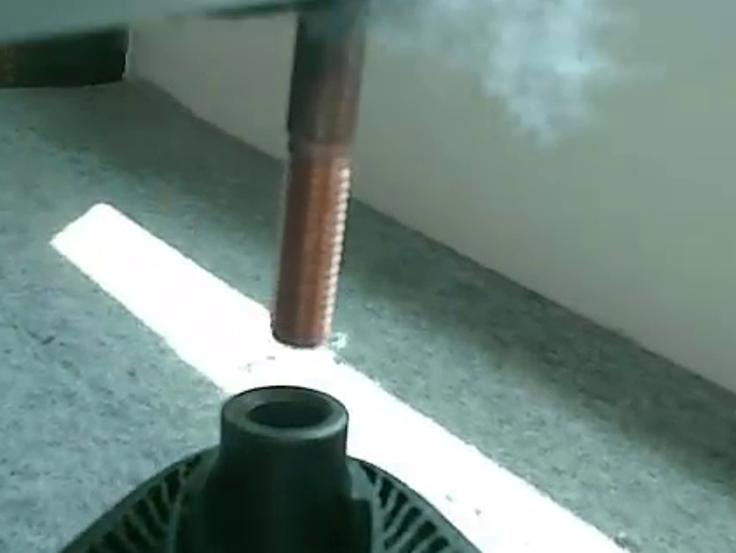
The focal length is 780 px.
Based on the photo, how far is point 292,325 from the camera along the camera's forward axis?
0.390 ft

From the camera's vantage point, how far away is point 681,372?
478 mm

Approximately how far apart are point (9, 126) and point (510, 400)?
1.439 feet

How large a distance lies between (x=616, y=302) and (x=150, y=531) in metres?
0.44

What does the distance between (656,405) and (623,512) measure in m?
0.10

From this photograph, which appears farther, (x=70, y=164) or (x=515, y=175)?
(x=70, y=164)

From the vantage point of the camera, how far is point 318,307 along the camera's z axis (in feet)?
0.39

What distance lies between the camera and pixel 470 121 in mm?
537

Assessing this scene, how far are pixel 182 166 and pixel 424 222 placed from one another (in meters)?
0.19

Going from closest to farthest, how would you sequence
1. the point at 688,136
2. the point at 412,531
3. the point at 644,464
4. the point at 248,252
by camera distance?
the point at 412,531 → the point at 644,464 → the point at 688,136 → the point at 248,252

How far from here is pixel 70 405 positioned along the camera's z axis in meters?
0.33

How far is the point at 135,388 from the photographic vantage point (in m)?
0.35

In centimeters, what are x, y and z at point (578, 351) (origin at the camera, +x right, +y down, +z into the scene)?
(12.5, 4.5, 47.4)

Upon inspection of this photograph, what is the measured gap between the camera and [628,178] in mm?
478

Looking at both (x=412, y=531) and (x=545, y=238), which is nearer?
(x=412, y=531)

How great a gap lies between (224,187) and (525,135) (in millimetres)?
220

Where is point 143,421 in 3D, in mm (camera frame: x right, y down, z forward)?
(-97, 63, 334)

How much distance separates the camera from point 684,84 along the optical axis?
447mm

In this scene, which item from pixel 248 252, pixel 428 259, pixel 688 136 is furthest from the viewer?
pixel 428 259

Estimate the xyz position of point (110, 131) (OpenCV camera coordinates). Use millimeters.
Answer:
(-210, -118, 639)

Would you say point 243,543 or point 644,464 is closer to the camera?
point 243,543

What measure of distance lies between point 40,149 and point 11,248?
0.528 ft

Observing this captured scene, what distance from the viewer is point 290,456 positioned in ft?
0.35
